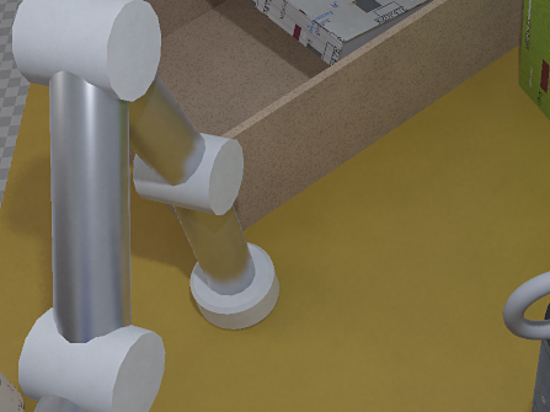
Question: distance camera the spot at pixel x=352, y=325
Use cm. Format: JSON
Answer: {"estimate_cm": 75.1}

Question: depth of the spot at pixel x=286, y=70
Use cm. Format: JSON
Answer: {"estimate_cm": 94.9}

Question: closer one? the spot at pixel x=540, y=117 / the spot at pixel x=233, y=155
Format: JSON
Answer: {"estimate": "spot at pixel x=233, y=155"}

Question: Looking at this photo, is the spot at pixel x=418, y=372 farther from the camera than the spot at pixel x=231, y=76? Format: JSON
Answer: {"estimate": false}

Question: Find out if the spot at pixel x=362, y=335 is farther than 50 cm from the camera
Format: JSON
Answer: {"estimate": true}

